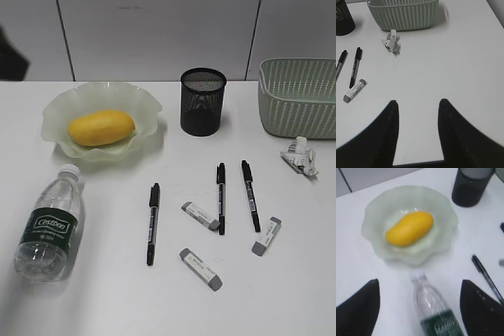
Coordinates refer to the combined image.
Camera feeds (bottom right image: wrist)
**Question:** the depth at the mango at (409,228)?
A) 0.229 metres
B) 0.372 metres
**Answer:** B) 0.372 metres

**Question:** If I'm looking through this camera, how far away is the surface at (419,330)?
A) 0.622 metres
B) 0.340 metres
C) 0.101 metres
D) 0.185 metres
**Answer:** B) 0.340 metres

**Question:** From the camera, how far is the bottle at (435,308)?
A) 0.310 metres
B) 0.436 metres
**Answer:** A) 0.310 metres

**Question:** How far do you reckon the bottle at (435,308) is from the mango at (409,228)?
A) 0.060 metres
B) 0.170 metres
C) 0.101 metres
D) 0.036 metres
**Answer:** B) 0.170 metres

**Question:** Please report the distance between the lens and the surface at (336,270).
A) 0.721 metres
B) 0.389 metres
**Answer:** B) 0.389 metres

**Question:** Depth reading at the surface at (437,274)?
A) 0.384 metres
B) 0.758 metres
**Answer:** A) 0.384 metres

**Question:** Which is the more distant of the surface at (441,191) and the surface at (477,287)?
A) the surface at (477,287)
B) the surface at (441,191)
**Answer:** B) the surface at (441,191)

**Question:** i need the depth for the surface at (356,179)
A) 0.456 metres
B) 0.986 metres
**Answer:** A) 0.456 metres

